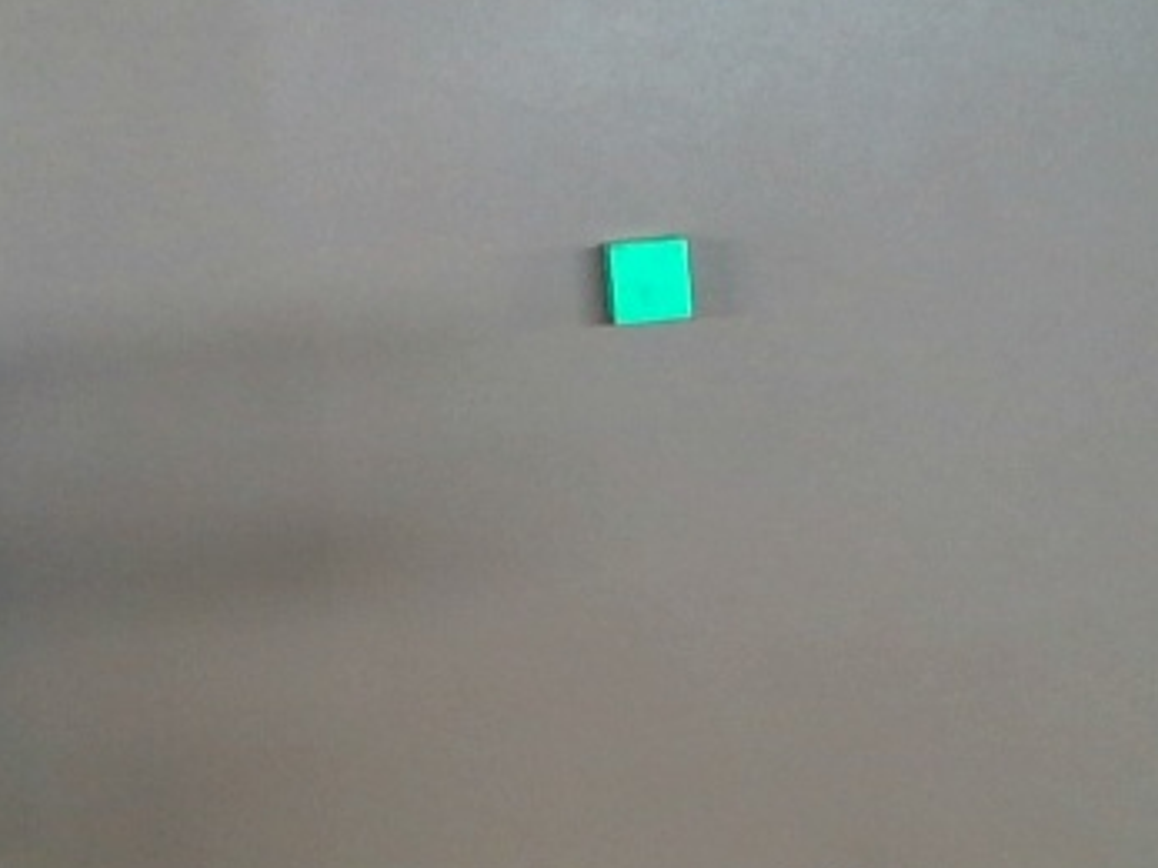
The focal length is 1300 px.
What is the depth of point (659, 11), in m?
0.588
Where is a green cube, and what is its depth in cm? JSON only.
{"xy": [649, 268], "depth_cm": 58.1}
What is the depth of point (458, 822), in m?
0.685
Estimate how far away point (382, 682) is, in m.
0.667
